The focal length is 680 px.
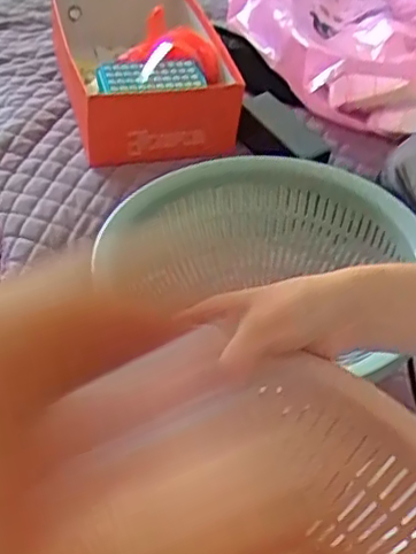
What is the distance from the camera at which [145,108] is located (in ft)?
2.614

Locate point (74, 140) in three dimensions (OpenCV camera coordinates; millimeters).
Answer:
(-168, -167, 868)

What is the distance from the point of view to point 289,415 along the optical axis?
408mm

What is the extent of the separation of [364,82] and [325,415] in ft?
1.981

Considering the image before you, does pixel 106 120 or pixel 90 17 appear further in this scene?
pixel 90 17

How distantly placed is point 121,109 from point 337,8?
17.23 inches

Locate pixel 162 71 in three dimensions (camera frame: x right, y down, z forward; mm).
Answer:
(-54, -236, 824)

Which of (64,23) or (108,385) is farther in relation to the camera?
(64,23)

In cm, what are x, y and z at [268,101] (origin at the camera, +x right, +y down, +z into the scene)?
(7.8, -22.6, 92.2)

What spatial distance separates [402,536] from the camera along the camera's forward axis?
1.272ft

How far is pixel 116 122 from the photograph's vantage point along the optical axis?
0.792 metres

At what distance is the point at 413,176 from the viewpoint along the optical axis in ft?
2.466

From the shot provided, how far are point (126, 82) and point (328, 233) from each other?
0.990 ft

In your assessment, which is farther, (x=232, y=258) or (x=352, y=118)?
(x=352, y=118)

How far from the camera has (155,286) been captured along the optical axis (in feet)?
2.224

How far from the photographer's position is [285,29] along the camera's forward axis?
922 millimetres

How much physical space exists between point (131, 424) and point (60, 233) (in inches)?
16.80

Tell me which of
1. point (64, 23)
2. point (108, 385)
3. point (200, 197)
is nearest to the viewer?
point (108, 385)

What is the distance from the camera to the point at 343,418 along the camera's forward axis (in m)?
0.410

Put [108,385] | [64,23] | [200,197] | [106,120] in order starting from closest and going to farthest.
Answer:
[108,385]
[200,197]
[106,120]
[64,23]

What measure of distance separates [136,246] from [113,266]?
2.8cm

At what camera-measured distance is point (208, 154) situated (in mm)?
863

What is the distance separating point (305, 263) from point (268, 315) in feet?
1.018
